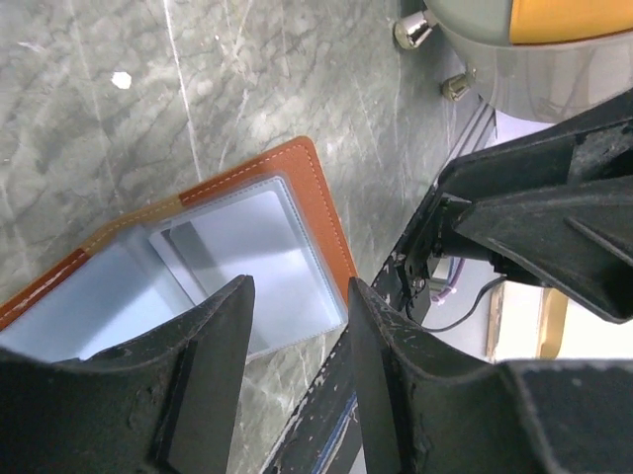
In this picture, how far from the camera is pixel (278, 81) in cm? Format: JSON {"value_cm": 22.0}
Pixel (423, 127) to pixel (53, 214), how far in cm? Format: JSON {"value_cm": 34.8}
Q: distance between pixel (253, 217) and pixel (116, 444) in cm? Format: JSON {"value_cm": 10.8}
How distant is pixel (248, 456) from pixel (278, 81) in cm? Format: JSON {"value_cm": 22.4}
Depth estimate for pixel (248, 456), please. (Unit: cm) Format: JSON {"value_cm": 23.4}
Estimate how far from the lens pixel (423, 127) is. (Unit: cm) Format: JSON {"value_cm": 39.7}
